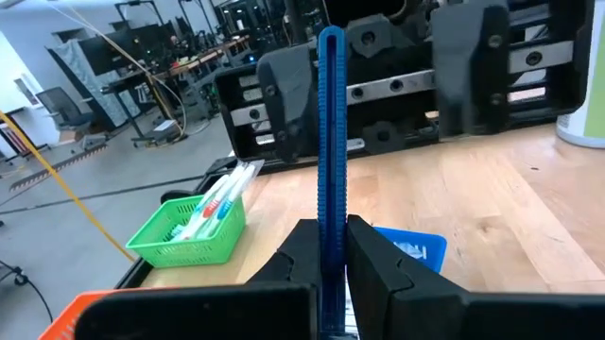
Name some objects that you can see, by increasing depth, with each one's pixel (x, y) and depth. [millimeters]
blue plastic box: [432, 246], 277 mm
desk: [522, 211], 349 mm
green plastic basket: [150, 242], 462 mm
computer monitor: [102, 58], 3932 mm
desk: [135, 78], 4196 mm
computer monitor: [148, 37], 4197 mm
black office chair: [66, 115], 4886 mm
computer monitor: [184, 28], 4949 mm

